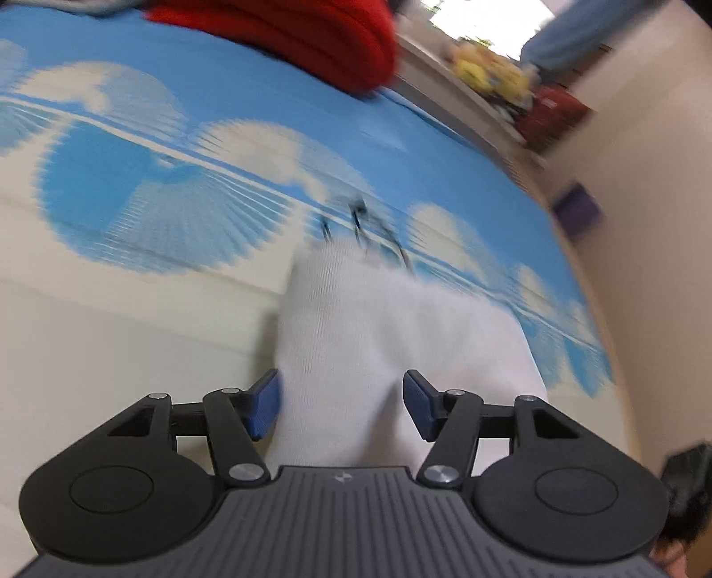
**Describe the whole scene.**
A black gripper with blue-tipped fingers is at a crumpled, pale cloth on a bed covered with a blue and cream patterned sheet. Something red and folded lies at the back of the bed, and a pale wall runs along the right side. Blurry yellow and dark red items sit near a bright area in the background.

**What depth does the camera see point (297, 206) at?**
34.9 cm.

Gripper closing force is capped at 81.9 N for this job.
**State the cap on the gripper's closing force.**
81.9 N

**Tell me the distance from the viewpoint to the blue-and-cream bed sheet at (134, 187).**
23.9 cm.

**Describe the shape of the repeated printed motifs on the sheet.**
Scalloped fans or shells

**Relative to point (84, 183), how far back does point (462, 119) sit?**
92.5 cm.

**How far does the camera sit from point (363, 205)?**
42.0 cm.

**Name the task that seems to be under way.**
Handling a pale cloth on a bed

